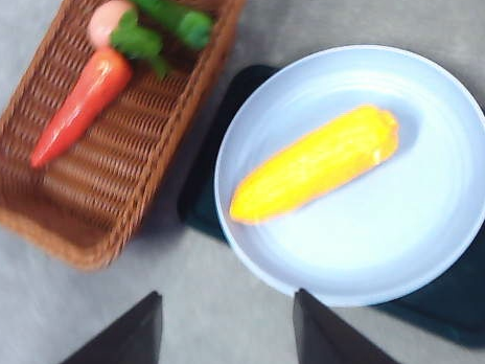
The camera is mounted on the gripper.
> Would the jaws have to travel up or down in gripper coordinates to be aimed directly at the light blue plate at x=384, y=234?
Move down.
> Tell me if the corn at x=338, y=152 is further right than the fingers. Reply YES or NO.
YES
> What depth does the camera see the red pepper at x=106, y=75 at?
Somewhere near 17 inches.
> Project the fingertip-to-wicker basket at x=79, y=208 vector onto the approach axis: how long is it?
Around 12 inches forward.
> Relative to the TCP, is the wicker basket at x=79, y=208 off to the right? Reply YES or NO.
NO
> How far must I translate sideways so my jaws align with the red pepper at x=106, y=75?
Just about 4 inches to the left.
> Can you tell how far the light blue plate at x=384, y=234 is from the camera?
Roughly 13 inches from the viewpoint.
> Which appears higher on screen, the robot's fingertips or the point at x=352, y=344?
The robot's fingertips are higher in the 2D image.
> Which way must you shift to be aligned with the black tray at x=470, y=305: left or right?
The black tray at x=470, y=305? right.
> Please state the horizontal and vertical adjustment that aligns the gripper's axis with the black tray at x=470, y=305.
It's 6 inches to the right and 4 inches down in the gripper's frame.
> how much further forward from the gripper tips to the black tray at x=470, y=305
Something like 6 inches.
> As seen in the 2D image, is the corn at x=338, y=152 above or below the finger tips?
The corn at x=338, y=152 appears above the finger tips in the 2D image.
